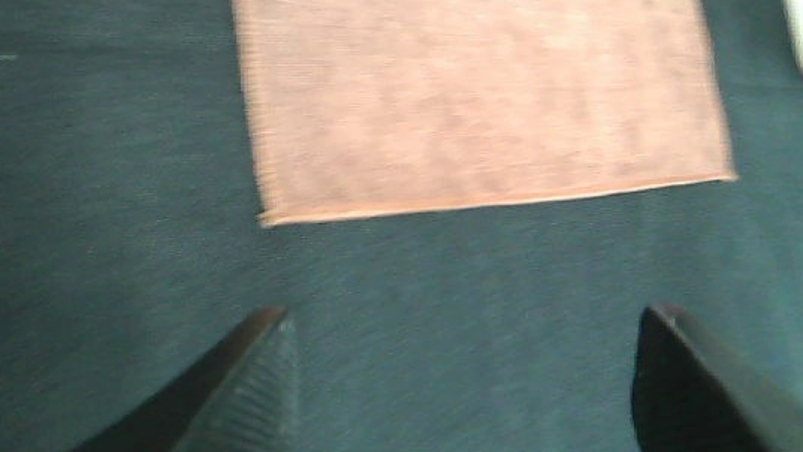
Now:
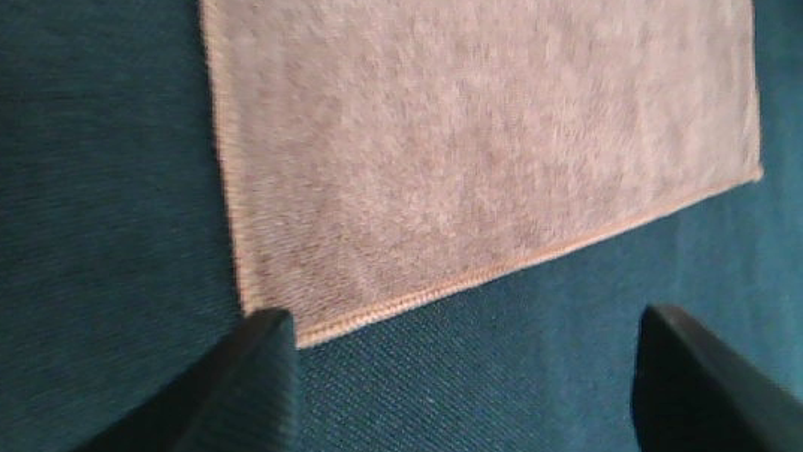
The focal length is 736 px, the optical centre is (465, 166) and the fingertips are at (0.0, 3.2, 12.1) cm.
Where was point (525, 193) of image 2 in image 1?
[485, 151]
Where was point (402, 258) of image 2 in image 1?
[382, 178]
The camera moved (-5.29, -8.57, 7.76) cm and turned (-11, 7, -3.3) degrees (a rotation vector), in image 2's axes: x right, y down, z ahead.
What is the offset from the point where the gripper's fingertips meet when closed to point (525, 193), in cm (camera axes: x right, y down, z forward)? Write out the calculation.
Same point in image 1: (485, 151)
Lens distortion: small
Without the rotation = (485, 151) rotated by (11, -7, 3.3) degrees = (399, 5)
Shift in y = 5 - 193 = -188 px
Pixels from centre = 5 - 166 = -161 px
Depth = (focal length * move down - pixels from centre * move ahead) / shift = (736 * (-8.57) - (-161) * 7.76) / (-188) = (-6307.52 - (-1249.36)) / (-188) = -5058.16 / (-188) = 26.9 cm
Right of the camera = (x - centre x) * depth / focal length = (525 - 465) * 26.9 / 736 = 2.2 cm
Down from the camera = (y - centre y) * depth / focal length = (193 - 166) * 26.9 / 736 = 1.0 cm
Offset = (right, down, depth) - fingertips = (2.2, 1.0, 26.9) - (0.0, 3.2, 12.1) = (2.2, -2.2, 14.8) cm
Would the fingertips close on that exact spot? no
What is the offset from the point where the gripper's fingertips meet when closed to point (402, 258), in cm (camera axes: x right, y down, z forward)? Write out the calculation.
Same point in image 1: (382, 178)
Lens distortion: small
Without the rotation = (382, 178) rotated by (11, -7, 3.3) degrees = (290, 26)
Shift in y = 26 - 258 = -232 px
Pixels from centre = 26 - 166 = -140 px
Depth = (focal length * move down - pixels from centre * move ahead) / shift = (736 * (-8.57) - (-140) * 7.76) / (-232) = (-6307.52 - (-1086.4)) / (-232) = -5221.12 / (-232) = 22.5 cm
Right of the camera = (x - centre x) * depth / focal length = (402 - 465) * 22.5 / 736 = -1.9 cm
Down from the camera = (y - centre y) * depth / focal length = (258 - 166) * 22.5 / 736 = 2.8 cm
Offset = (right, down, depth) - fingertips = (-1.9, 2.8, 22.5) - (0.0, 3.2, 12.1) = (-1.9, -0.4, 10.4) cm
Would the fingertips close on that exact spot? no
